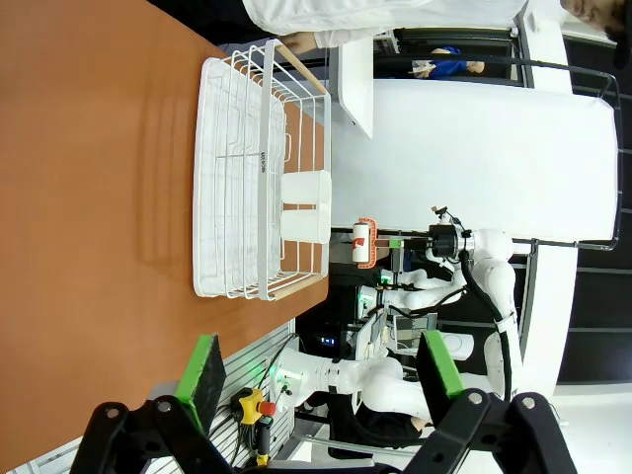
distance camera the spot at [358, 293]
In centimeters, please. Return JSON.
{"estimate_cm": 199.1}
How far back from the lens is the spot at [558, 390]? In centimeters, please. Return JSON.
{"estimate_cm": 325.9}
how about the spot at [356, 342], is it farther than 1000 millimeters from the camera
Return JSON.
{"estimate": true}
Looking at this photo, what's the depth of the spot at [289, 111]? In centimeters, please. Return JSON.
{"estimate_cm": 88.5}
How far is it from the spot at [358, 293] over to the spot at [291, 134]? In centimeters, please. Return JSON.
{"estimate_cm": 126.4}
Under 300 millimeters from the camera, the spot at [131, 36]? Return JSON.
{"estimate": false}
